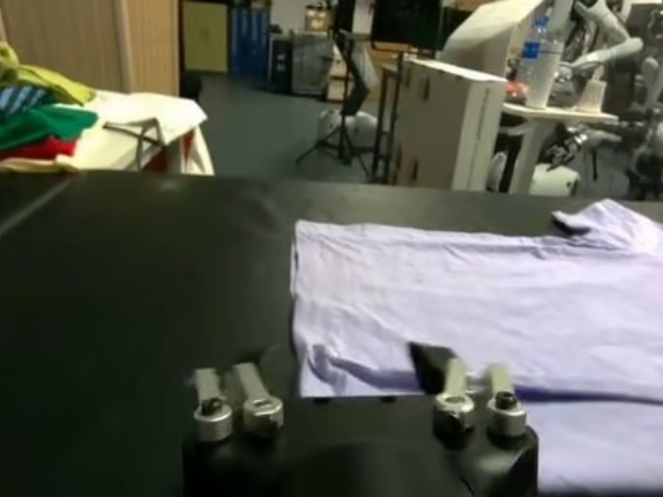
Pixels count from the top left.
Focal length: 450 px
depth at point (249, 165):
3.198 metres.
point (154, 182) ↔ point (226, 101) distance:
5.000 metres.
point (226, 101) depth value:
5.183 metres.
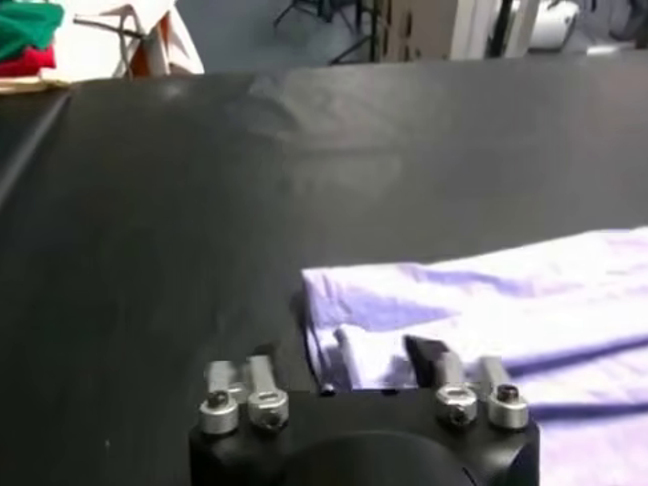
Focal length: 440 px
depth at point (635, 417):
0.240 metres.
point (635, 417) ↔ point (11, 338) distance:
0.373 metres.
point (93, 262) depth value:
0.320 metres.
